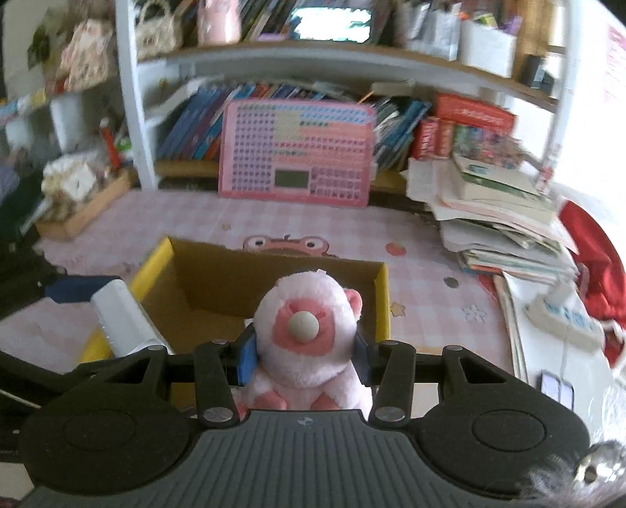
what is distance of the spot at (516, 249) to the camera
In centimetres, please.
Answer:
39 centimetres
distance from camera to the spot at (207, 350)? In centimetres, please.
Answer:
9 centimetres
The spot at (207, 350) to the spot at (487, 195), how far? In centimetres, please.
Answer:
50 centimetres
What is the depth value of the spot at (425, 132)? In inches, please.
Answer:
22 inches
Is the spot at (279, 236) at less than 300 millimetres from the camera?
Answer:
no
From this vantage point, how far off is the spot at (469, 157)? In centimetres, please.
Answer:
53 centimetres
